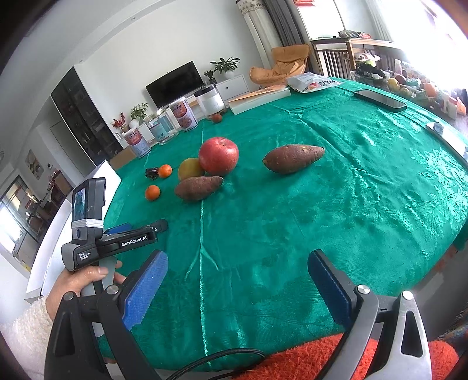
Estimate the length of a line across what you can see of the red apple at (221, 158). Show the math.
Physical size ≈ 6.6 cm
Edges: (200, 147), (235, 165)
Size in the image = √((235 - 200)² + (165 - 147)²) = 39 px
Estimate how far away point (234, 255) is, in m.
0.198
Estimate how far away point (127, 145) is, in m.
2.689
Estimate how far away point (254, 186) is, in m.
0.266
